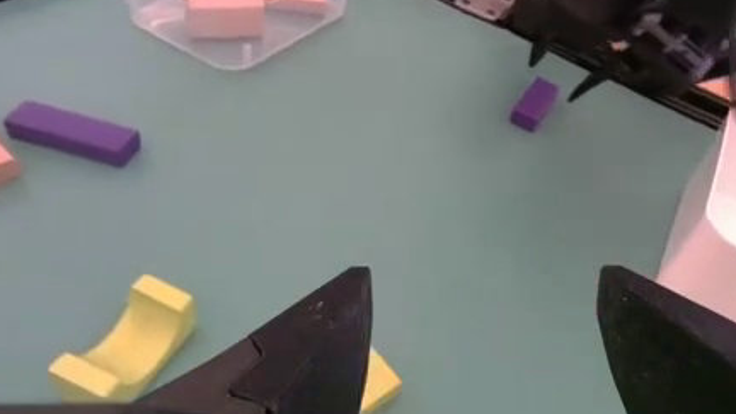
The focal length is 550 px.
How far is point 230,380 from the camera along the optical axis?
0.065m

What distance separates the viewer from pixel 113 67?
0.452m

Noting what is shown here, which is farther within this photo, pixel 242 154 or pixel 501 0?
pixel 501 0

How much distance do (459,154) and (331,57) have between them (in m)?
0.157

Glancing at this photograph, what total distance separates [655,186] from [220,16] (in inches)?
15.68

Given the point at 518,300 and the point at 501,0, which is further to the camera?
the point at 501,0

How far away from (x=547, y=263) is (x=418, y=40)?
0.947ft

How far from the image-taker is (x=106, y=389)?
258 millimetres

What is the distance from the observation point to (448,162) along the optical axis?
44.0 centimetres

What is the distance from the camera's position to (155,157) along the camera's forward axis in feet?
1.292

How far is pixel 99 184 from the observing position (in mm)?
371

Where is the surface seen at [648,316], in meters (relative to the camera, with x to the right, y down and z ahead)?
(0.044, 0.017, 0.082)

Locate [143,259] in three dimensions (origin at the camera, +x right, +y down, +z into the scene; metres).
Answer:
(-0.128, 0.031, 0.337)

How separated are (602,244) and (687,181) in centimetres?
14.5

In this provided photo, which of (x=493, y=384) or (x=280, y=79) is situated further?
(x=280, y=79)

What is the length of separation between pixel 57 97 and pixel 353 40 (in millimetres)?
255

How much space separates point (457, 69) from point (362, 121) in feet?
0.457

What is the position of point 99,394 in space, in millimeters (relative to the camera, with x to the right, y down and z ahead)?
(-116, 82, 256)

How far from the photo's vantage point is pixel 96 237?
1.127 ft

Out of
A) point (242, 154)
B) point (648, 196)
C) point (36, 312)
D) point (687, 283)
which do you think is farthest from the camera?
point (648, 196)

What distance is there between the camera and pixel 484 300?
35.1 centimetres

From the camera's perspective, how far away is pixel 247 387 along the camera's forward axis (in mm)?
63

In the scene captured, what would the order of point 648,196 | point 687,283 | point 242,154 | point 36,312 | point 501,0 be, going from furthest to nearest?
point 501,0 → point 648,196 → point 242,154 → point 687,283 → point 36,312
